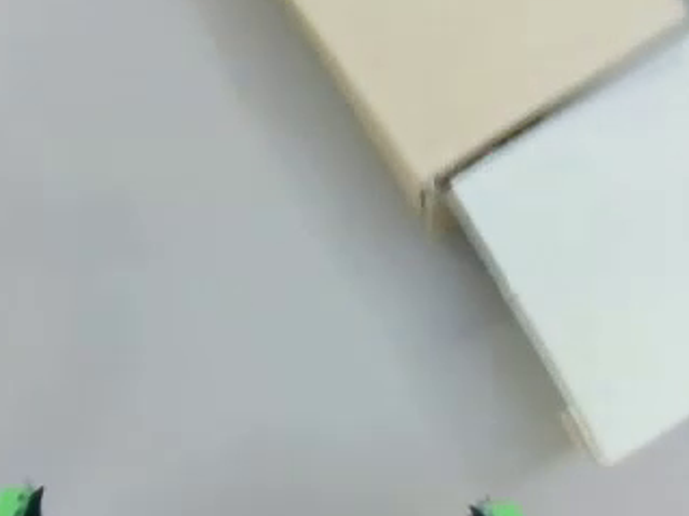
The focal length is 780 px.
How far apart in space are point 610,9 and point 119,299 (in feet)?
0.93

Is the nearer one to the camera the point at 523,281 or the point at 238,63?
the point at 523,281

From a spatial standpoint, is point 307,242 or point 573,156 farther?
point 307,242

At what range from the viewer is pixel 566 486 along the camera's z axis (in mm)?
373

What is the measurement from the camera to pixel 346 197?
0.40 meters

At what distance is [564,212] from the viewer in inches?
11.16

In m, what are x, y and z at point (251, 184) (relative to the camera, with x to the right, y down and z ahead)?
(-0.048, -0.039, 0.407)

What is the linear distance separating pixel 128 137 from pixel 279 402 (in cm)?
16.7

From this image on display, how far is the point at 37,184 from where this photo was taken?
0.42 m

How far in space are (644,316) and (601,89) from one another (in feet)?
0.28

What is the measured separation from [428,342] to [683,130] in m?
0.17

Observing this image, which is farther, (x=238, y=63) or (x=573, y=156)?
(x=238, y=63)

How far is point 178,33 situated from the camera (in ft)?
1.38

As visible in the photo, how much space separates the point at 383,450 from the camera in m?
0.38

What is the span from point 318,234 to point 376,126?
109mm

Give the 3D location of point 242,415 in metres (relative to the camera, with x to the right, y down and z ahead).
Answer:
(-0.051, 0.081, 0.393)

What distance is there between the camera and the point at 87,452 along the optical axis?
1.307 feet

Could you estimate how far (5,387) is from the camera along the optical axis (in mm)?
408

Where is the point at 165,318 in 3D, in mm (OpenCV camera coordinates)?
(-94, 31, 404)

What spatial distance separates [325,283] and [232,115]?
0.339 feet

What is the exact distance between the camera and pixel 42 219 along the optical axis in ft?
1.37
